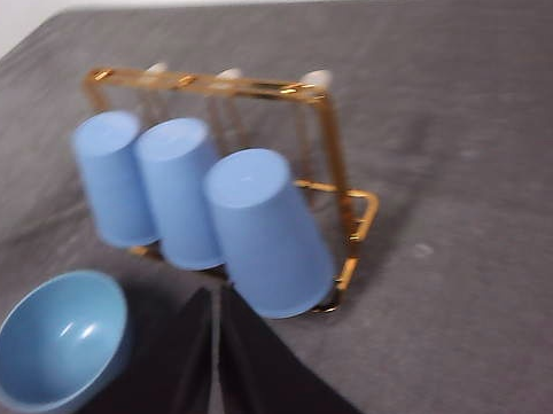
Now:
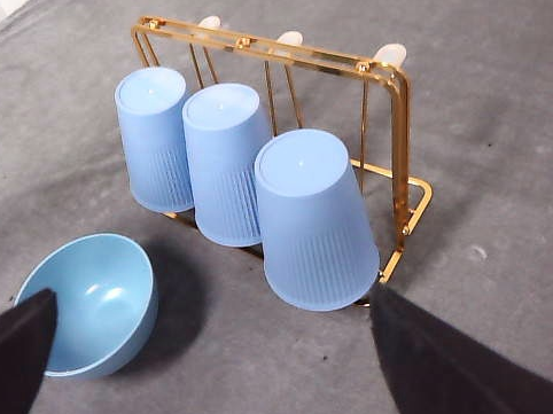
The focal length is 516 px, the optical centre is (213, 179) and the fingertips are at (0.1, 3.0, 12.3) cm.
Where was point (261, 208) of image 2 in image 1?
[218, 227]
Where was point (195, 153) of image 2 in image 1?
[153, 184]
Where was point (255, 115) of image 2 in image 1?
[205, 143]
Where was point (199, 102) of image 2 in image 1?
[151, 137]
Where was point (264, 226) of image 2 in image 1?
[223, 243]
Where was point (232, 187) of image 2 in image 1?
[191, 212]
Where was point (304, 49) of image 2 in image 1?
[242, 82]
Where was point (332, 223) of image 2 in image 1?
[281, 228]
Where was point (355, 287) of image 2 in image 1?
[312, 289]
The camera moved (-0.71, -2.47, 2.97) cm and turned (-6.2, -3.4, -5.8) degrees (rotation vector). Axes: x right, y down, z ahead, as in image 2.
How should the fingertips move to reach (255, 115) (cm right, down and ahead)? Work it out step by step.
In image 1: (205, 143)
Lens distortion: small
Without the rotation = (205, 143) rotated by (6.2, 3.4, 5.8) degrees = (242, 87)
Shift in y = 87 - 115 = -28 px
Pixels from centre = 87 - 179 = -92 px
Depth = (focal length · move down - pixels from centre · move ahead) / shift = (516 · (-2.47) - (-92) · 2.97) / (-28) = (-1274.52 - (-273.24)) / (-28) = -1001.28 / (-28) = 35.8 cm
Right of the camera = (x - centre x) · depth / focal length = (255 - 213) · 35.8 / 516 = 2.9 cm
Down from the camera = (y - centre y) · depth / focal length = (115 - 179) · 35.8 / 516 = -4.4 cm
From the fingertips = (right, down, depth) - fingertips = (2.9, -4.4, 35.8) - (0.1, 3.0, 12.3) = (2.8, -7.4, 23.5) cm
Between the fingers? no
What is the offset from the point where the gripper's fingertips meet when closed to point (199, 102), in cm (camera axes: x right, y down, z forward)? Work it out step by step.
In image 1: (151, 137)
Lens distortion: small
Without the rotation = (151, 137) rotated by (6.2, 3.4, 5.8) degrees = (189, 76)
Shift in y = 76 - 102 = -26 px
Pixels from centre = 76 - 179 = -103 px
Depth = (focal length · move down - pixels from centre · move ahead) / shift = (516 · (-2.47) - (-103) · 2.97) / (-26) = (-1274.52 - (-305.91)) / (-26) = -968.61 / (-26) = 37.3 cm
Right of the camera = (x - centre x) · depth / focal length = (199 - 213) · 37.3 / 516 = -1.0 cm
Down from the camera = (y - centre y) · depth / focal length = (102 - 179) · 37.3 / 516 = -5.6 cm
From the fingertips = (right, down, depth) - fingertips = (-1.0, -5.6, 37.3) - (0.1, 3.0, 12.3) = (-1.1, -8.6, 25.0) cm
Between the fingers? no
